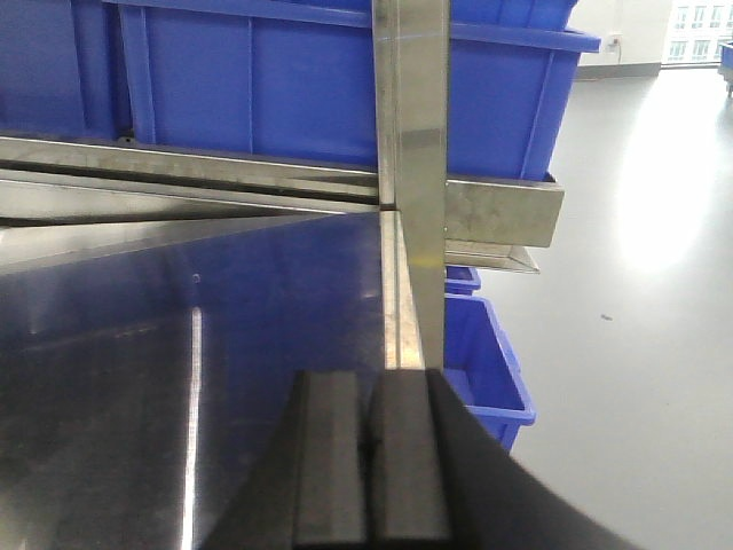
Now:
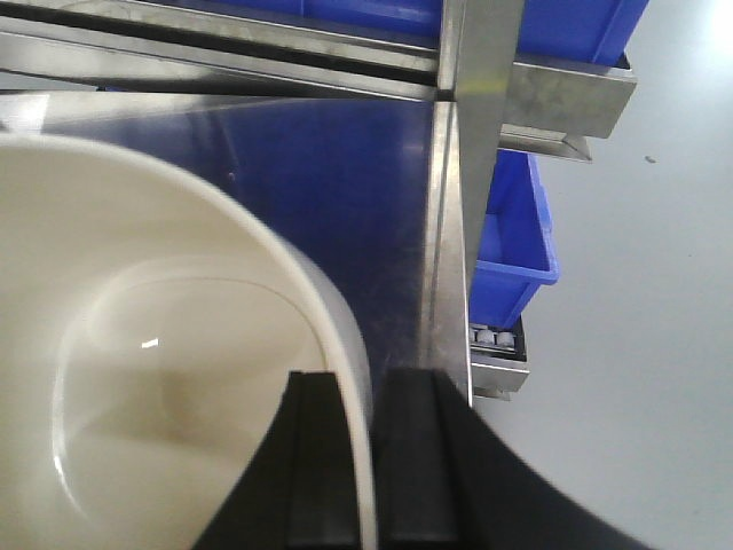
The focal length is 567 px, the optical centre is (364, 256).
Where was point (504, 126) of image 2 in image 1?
[449, 242]
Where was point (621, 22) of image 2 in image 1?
[538, 142]
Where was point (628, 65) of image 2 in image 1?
[553, 180]
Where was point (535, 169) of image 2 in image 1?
[493, 315]
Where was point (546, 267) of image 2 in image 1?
[521, 407]
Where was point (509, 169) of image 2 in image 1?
[468, 323]
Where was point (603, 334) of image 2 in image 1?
[598, 493]
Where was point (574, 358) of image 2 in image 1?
hidden
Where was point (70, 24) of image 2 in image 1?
[27, 169]
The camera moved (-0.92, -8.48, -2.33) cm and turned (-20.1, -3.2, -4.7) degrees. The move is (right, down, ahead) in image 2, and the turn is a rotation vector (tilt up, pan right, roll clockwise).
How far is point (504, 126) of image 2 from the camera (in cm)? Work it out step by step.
Match in image 1: (449, 242)
Lens distortion: small
Corrected for the turn = (449, 242) rotated by (20.1, 3.2, 4.7) degrees = (499, 41)
Shift in y = 41 - 126 = -85 px
Pixels from centre = 41 - 256 = -215 px
Depth = (focal length · move down - pixels from centre · move ahead) / shift = (567 · (-8.48) - (-215) · (-2.33)) / (-85) = (-4808.16 - 500.95) / (-85) = -5309.11 / (-85) = 62.5 cm
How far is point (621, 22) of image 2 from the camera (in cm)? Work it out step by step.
Match in image 1: (538, 142)
Lens distortion: small
Corrected for the turn = (538, 142) rotated by (20.1, 3.2, 4.7) degrees = (621, -76)
Shift in y = -76 - 22 = -98 px
Pixels from centre = -76 - 256 = -332 px
Depth = (focal length · move down - pixels from centre · move ahead) / shift = (567 · (-8.48) - (-332) · (-2.33)) / (-98) = (-4808.16 - 773.56) / (-98) = -5581.72 / (-98) = 57.0 cm
